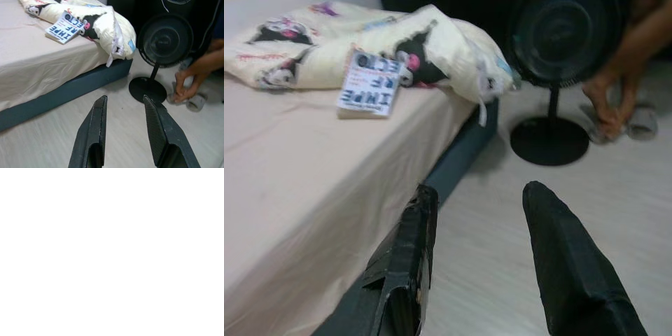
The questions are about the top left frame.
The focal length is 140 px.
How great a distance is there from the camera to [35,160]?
74.7 centimetres

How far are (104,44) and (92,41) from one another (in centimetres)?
8.9

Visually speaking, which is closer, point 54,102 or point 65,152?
point 65,152

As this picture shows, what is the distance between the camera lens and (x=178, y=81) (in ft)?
4.057

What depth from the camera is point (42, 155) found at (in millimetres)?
768

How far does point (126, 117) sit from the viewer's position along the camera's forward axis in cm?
100.4

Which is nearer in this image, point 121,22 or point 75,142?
point 75,142

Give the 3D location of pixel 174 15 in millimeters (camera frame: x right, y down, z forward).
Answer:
(369, -399, 850)

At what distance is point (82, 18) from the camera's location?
0.873 metres

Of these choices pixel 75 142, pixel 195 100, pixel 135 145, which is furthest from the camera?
pixel 195 100

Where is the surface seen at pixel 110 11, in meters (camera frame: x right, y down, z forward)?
(-0.013, -0.437, 0.880)

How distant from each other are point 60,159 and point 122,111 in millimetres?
493

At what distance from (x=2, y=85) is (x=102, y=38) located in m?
0.555

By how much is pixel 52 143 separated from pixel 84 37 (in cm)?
65.9

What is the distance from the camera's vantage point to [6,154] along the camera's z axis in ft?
2.484

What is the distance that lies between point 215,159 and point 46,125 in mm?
1060

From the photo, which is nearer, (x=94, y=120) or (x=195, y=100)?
(x=94, y=120)

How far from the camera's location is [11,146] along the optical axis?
2.583 feet

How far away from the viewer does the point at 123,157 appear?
0.824 m

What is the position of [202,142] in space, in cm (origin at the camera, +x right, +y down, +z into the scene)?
(60.0, 40.8, 94.9)

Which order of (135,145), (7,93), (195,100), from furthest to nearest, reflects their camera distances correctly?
(195,100), (135,145), (7,93)

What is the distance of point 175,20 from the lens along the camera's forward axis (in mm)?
867

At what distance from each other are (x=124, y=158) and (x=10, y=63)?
77.9 cm
